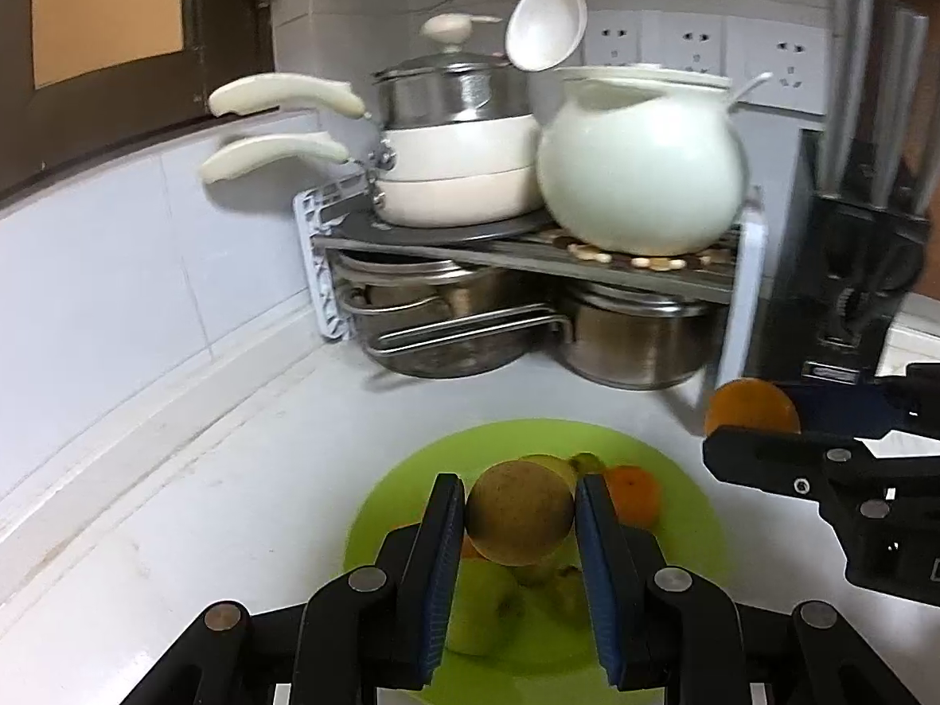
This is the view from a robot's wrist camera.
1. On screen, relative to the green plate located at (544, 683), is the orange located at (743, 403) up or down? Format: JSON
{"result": "up"}
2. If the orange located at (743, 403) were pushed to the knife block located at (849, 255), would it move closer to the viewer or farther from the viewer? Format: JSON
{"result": "farther"}
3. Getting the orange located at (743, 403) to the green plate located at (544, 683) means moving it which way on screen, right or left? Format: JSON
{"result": "left"}
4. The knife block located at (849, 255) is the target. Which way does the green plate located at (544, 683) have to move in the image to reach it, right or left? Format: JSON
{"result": "right"}
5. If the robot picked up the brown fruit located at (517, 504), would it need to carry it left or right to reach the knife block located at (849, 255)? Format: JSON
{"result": "right"}
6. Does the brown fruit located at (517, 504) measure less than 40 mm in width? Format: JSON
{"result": true}
